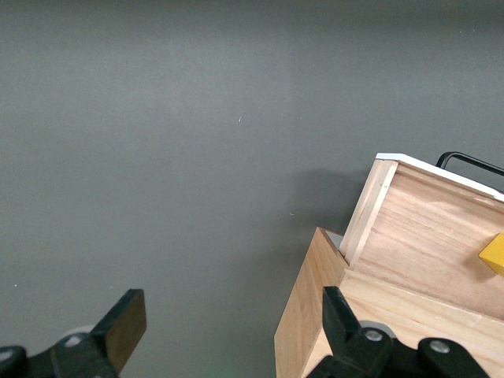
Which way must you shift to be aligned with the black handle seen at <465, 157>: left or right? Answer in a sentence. In the photo, the black handle seen at <465, 157> is found to the right of the gripper.
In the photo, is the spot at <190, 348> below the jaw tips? Yes.
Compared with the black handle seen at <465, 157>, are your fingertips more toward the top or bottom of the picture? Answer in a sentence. The fingertips are closer to the bottom edge than the black handle seen at <465, 157>.
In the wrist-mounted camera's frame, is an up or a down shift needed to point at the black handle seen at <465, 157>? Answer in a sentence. Judging by the wrist camera, the tool tip reaches alignment with the black handle seen at <465, 157> by moving up.
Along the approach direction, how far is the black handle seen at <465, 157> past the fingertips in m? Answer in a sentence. In the pointing direction, the distance still to close between the jaws and the black handle seen at <465, 157> is 0.285 m.
